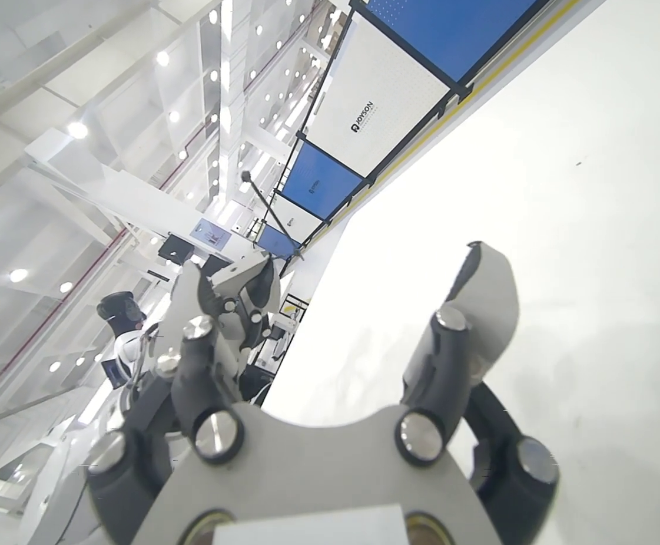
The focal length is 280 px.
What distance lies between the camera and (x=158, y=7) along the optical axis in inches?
143.81

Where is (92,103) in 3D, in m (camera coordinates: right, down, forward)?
(-3.306, -2.369, 3.476)

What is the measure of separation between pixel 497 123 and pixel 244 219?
604.1 centimetres

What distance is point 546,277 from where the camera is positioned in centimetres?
18.0

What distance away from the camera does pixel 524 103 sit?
289mm

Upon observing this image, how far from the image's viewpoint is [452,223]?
30.4cm

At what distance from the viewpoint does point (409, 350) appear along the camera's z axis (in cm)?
26.9

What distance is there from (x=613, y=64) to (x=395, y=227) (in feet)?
0.925

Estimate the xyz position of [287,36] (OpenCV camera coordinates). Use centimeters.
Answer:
(-89.6, -520.4, 542.2)

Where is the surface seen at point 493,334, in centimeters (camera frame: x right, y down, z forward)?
(4.8, 1.8, 7.9)

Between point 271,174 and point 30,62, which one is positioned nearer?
point 30,62

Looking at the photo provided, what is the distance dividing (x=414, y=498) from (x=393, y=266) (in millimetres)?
344

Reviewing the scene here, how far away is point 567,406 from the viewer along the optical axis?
5.52 inches

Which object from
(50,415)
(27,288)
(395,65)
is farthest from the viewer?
(50,415)

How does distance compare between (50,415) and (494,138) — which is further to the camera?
(50,415)

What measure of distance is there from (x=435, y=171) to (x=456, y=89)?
2.098 meters

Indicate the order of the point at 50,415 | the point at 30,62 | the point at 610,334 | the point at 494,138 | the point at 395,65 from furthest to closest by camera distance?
the point at 50,415, the point at 30,62, the point at 395,65, the point at 494,138, the point at 610,334

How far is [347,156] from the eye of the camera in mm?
2805

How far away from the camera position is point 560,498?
5.02 inches

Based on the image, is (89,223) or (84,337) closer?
(89,223)

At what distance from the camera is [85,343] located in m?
5.285

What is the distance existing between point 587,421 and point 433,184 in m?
0.336

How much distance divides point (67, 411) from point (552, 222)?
7354 millimetres
